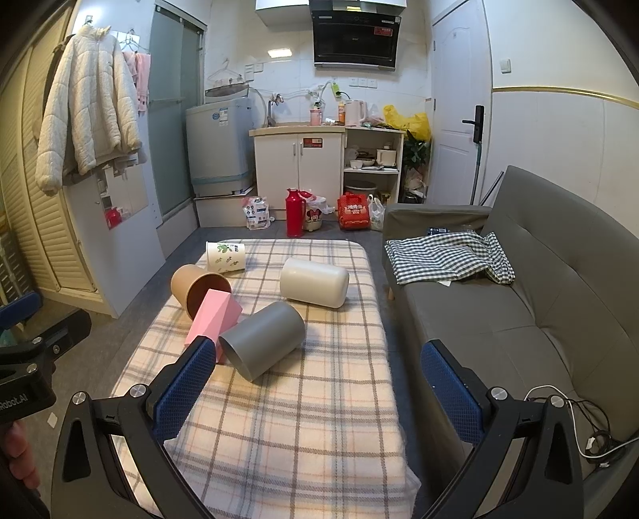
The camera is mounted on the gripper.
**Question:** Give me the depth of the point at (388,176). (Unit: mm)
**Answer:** 2034

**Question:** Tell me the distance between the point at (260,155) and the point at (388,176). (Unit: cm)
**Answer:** 111.5

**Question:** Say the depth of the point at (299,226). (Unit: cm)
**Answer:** 178.7

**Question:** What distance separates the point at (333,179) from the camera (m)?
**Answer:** 1.891

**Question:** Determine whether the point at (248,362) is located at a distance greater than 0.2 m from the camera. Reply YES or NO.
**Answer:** YES

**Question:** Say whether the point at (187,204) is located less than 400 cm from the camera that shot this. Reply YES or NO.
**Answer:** YES

